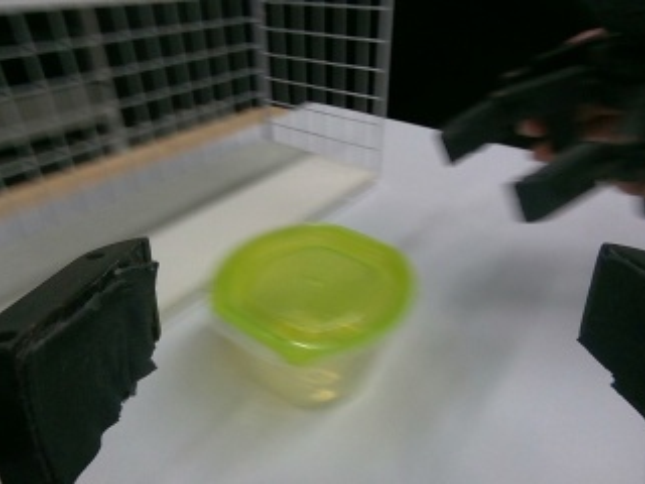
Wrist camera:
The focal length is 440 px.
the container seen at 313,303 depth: 224 mm
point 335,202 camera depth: 409 mm
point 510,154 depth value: 534 mm
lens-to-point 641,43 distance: 205 mm
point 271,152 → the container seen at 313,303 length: 306 mm
